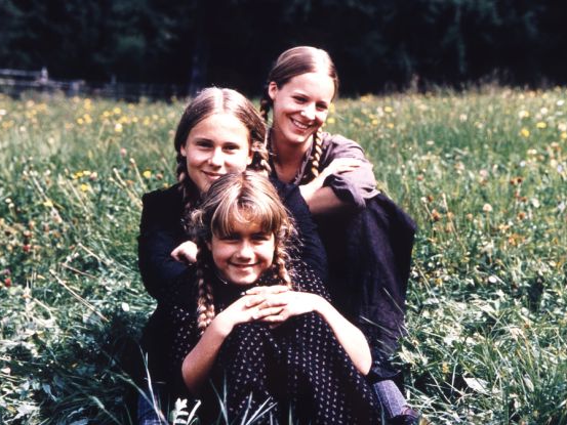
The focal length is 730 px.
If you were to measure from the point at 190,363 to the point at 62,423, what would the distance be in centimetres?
63

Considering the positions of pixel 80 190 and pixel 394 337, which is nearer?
pixel 394 337

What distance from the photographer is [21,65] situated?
91.5ft

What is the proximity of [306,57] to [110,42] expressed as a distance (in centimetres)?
2589

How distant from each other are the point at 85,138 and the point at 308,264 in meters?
3.71

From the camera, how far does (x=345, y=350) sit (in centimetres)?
221

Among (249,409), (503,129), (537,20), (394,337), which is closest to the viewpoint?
(249,409)

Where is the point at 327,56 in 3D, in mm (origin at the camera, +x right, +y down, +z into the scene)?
(185, -653, 3069)

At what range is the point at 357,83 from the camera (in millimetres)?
22701

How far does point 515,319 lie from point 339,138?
108 cm

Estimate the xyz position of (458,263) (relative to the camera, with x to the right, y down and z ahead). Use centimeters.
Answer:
(76, 22, 319)

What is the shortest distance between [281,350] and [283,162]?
1131 millimetres

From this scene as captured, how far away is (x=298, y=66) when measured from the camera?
2.97 m

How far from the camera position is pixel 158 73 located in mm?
26666

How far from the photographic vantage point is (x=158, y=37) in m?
25.6

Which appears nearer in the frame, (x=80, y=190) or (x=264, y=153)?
(x=264, y=153)

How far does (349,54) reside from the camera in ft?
73.1

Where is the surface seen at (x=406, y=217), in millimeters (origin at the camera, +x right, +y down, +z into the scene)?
(472, 20, 2814)

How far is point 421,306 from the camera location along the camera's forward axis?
9.81 feet

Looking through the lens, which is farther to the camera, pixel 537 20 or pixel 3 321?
pixel 537 20

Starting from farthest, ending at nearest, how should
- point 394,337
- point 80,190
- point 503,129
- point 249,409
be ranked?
1. point 503,129
2. point 80,190
3. point 394,337
4. point 249,409

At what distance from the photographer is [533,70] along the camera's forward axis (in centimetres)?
2164

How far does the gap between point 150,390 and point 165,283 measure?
399 millimetres
